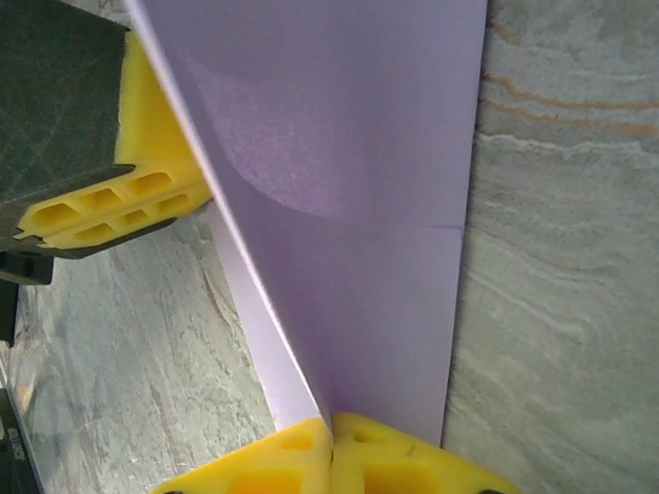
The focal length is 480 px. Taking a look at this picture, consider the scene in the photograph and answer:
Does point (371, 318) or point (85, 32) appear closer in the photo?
point (371, 318)

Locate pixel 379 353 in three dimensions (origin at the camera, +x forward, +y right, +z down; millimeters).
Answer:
(91, 10, 21)

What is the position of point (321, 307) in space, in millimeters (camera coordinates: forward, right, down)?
(99, -2, 13)

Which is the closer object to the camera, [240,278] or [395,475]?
[395,475]

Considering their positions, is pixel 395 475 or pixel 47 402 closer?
pixel 395 475

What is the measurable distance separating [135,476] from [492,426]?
0.166 metres

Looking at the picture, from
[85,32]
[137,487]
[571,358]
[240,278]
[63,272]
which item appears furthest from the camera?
[63,272]

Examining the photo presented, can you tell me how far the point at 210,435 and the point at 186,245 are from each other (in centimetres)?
6.5

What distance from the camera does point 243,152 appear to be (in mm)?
100

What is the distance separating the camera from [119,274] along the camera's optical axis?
0.218 metres

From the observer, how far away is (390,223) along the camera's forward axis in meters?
0.091

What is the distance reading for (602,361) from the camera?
0.220 feet

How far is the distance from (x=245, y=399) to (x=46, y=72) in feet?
0.318

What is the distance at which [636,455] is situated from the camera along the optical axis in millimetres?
63

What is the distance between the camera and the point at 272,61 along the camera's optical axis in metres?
0.098

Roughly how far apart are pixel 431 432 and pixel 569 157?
2.07 inches

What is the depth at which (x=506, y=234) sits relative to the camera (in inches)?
3.12

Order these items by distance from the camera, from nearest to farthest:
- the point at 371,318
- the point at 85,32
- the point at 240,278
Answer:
1. the point at 371,318
2. the point at 85,32
3. the point at 240,278

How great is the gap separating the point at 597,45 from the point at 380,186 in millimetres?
41

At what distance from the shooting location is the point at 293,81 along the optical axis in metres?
0.098

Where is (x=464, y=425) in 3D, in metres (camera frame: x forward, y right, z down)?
(0.082, 0.024, 0.031)

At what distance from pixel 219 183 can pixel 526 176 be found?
0.195 feet

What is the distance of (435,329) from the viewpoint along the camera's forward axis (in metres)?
0.086
